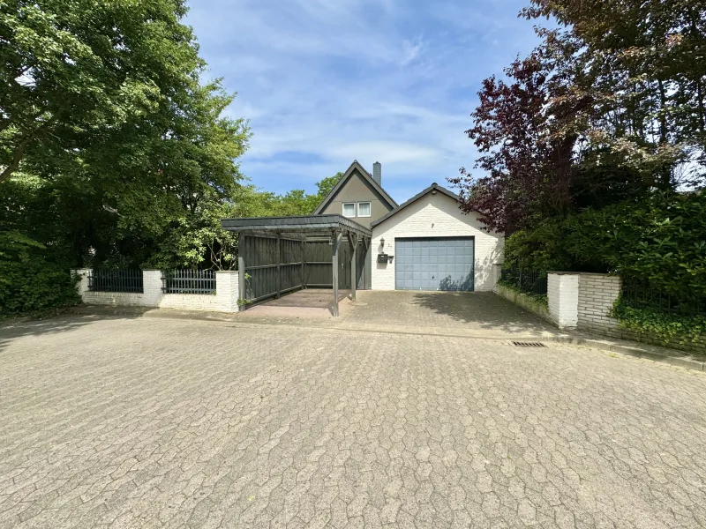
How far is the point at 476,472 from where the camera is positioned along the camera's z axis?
2.44 meters

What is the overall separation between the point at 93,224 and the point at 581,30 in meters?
14.4

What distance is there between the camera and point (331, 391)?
12.8ft

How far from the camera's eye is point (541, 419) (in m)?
3.20

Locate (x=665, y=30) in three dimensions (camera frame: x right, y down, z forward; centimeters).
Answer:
(531, -398, 526)

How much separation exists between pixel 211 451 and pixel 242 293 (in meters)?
6.60

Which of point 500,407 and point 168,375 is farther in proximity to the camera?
point 168,375

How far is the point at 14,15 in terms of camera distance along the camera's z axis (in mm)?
5478

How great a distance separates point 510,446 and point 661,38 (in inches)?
276

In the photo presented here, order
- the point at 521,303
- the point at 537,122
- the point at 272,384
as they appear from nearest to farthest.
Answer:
the point at 272,384 → the point at 537,122 → the point at 521,303

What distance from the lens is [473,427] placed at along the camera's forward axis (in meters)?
3.06

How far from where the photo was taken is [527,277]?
9.30m

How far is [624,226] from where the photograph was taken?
18.0ft

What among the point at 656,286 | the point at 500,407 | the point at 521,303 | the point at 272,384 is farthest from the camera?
the point at 521,303

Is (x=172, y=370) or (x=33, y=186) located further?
(x=33, y=186)

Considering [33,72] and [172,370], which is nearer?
[172,370]

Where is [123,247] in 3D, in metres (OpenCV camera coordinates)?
(-7.90, -0.59, 10.63)

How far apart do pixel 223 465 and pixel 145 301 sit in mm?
8918

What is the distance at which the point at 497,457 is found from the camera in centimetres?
261

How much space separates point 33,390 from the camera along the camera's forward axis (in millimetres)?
3938

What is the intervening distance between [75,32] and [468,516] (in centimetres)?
988

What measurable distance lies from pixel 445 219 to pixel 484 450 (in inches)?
468

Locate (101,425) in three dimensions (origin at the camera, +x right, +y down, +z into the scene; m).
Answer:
(-2.52, 1.62, 3.11)
